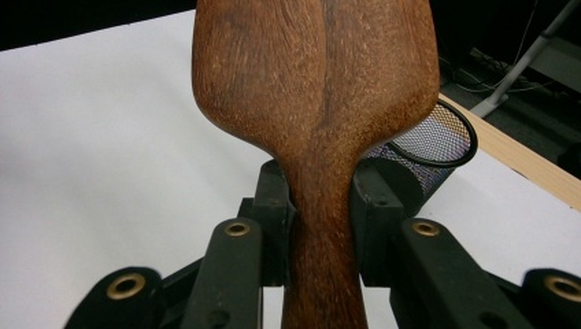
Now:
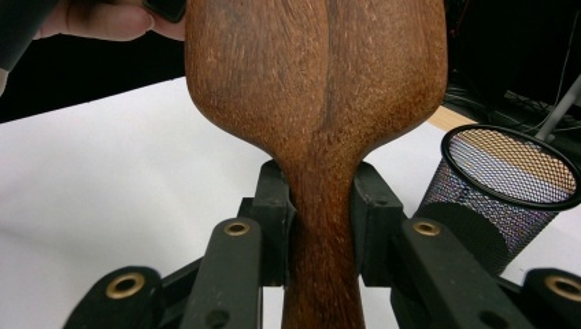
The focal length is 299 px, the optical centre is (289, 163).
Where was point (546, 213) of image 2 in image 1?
[445, 169]
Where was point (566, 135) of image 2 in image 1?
[518, 95]
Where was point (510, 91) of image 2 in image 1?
[476, 48]
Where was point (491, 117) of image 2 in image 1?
[455, 74]
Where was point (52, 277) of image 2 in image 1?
[20, 220]
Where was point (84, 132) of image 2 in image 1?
[35, 78]
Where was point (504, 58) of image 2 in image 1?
[474, 15]
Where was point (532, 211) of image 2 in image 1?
[435, 169]
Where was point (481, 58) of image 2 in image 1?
[453, 13]
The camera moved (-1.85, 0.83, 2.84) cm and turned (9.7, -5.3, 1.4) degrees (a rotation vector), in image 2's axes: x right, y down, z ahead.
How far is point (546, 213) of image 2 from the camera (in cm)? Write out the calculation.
In image 1: (445, 169)
Lens distortion: small
With the camera's turn undone = (445, 169) rotated by (-9.7, 5.3, -1.4) degrees = (486, 218)
Shift in x = 486 - 546 = -60 px
Pixels from centre = 486 - 289 = 197 px
Depth = (focal length * move right - pixels from centre * move ahead) / shift = (299 * (-1.85) - 197 * 2.84) / (-60) = (-553.15 - 559.48) / (-60) = -1112.63 / (-60) = 18.5 cm
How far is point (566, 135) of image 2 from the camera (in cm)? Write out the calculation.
In image 1: (518, 95)
Lens distortion: small
With the camera's turn undone = (518, 95) rotated by (-9.7, 5.3, -1.4) degrees = (557, 137)
Shift in x = 557 - 566 = -9 px, too small to triangulate
Depth by eye ~ 152.8 cm
